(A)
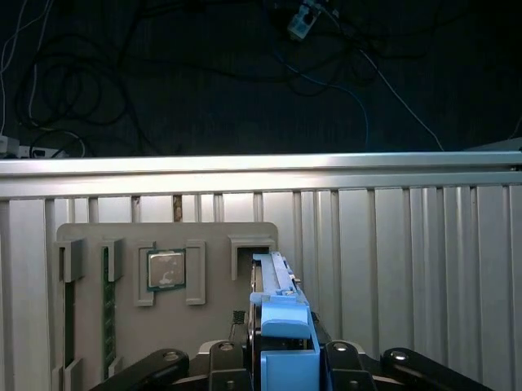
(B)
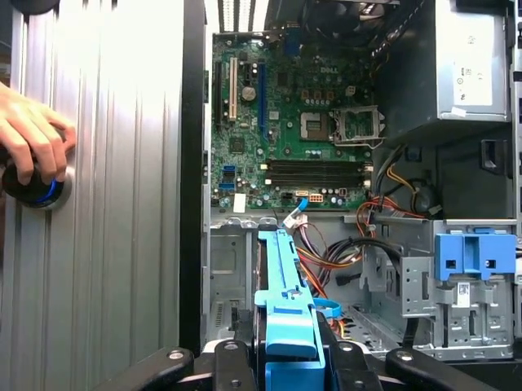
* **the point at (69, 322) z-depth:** 0.447 m
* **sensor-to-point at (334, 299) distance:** 0.477 m
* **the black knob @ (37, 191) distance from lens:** 0.413 m
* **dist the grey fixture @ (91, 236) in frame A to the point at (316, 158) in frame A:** 0.232 m
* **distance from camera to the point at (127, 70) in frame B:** 0.461 m
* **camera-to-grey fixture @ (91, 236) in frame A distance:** 0.298 m
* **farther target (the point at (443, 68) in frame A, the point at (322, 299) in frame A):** The point at (443, 68) in frame A
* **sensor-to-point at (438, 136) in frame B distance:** 0.412 m
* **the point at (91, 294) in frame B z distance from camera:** 0.452 m
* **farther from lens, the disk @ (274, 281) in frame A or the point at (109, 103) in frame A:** The point at (109, 103) in frame A
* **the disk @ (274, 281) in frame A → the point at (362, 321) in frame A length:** 0.220 m
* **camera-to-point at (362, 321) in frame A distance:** 0.338 m
